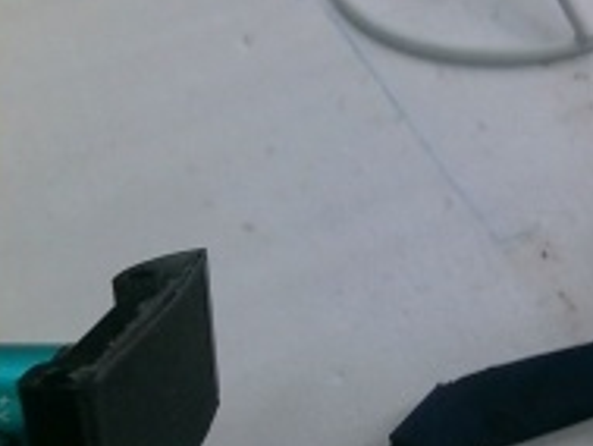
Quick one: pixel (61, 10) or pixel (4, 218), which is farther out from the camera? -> It's pixel (61, 10).
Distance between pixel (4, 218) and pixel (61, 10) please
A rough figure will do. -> Looks like 11 cm.
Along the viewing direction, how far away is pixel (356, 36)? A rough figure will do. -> I'd say 26 cm.
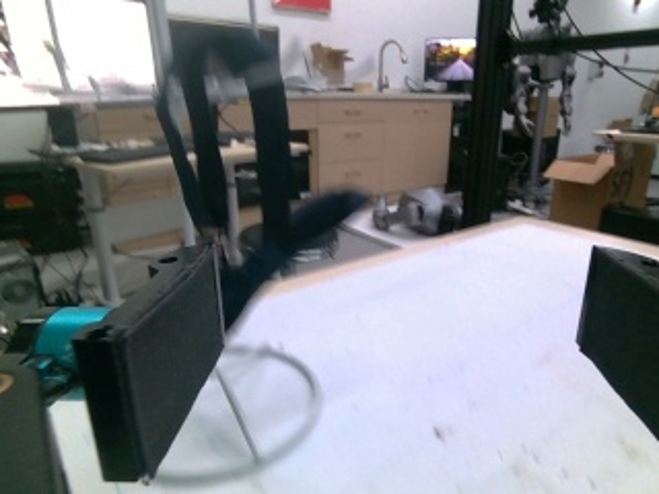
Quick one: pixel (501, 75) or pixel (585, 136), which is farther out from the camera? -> It's pixel (585, 136).
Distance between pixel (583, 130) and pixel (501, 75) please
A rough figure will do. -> Looks like 384 cm.
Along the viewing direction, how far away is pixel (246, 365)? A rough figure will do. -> I'd say 36 cm.
